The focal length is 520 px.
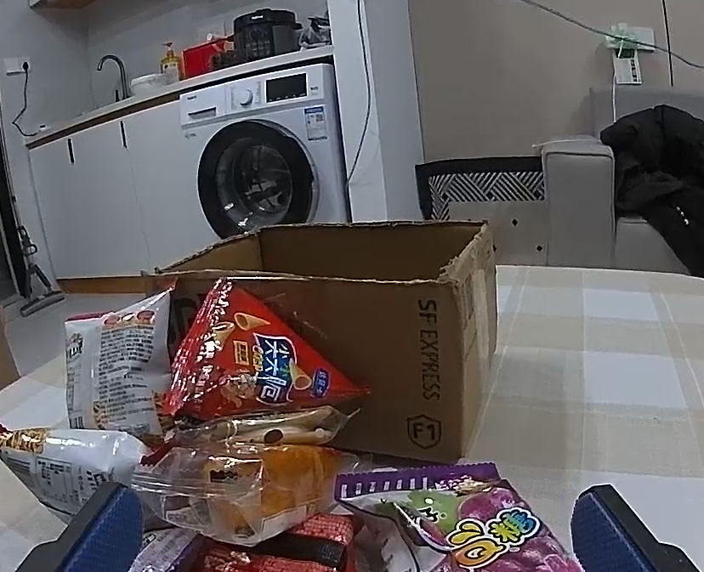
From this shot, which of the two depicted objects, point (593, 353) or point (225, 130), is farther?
point (225, 130)

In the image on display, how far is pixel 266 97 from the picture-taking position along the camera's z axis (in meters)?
1.750

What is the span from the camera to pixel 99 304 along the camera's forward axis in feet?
7.863

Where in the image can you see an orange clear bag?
[247,488]

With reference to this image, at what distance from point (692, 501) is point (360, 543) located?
0.173 meters

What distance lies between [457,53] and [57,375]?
236.2 centimetres

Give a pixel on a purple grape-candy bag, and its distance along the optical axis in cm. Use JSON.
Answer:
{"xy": [491, 563], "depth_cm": 17.3}

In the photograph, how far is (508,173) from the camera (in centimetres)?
200.2

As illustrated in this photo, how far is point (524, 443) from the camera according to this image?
280 millimetres

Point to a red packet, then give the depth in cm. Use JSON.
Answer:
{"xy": [273, 571], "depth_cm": 18.5}

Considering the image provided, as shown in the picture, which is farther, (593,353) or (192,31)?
(192,31)

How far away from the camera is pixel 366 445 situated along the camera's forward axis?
27.3cm

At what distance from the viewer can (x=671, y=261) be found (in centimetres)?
121.7

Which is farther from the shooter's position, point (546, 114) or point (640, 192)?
point (546, 114)

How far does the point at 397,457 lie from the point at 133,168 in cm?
224.4

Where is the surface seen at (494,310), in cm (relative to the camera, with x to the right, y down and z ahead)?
(10.3, 1.7, 36.7)

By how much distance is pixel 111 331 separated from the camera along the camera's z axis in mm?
281

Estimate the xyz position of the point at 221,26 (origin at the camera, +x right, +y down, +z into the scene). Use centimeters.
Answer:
(-65.9, -133.8, 237.2)

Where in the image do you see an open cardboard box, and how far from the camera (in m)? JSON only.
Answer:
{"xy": [418, 342], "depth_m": 0.242}

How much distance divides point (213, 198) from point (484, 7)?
154.3cm

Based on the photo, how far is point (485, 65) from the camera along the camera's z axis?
2.286 meters
